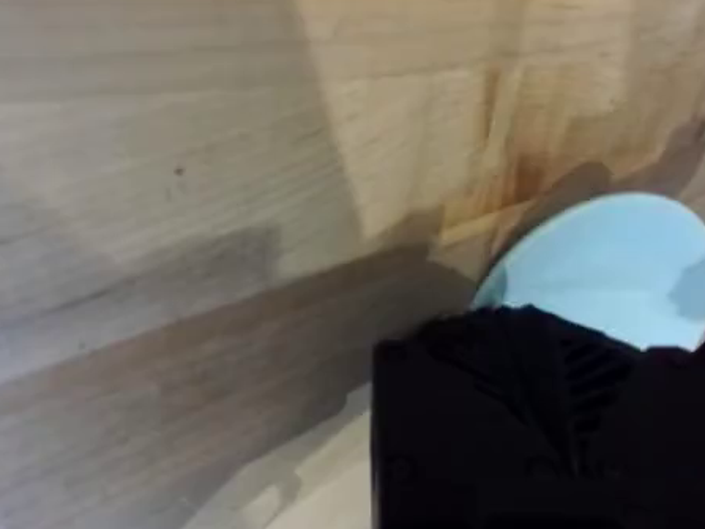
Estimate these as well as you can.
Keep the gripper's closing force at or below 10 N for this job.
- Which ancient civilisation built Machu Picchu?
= The Inca
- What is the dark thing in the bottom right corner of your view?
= Part of your black gripper
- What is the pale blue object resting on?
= The pale blue object is on a wooden surface.
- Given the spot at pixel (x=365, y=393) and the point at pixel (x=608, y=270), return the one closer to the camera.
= spot at pixel (x=365, y=393)
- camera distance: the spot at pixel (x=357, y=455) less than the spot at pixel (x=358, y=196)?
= No
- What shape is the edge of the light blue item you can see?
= Rounded
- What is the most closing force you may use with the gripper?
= 10 N
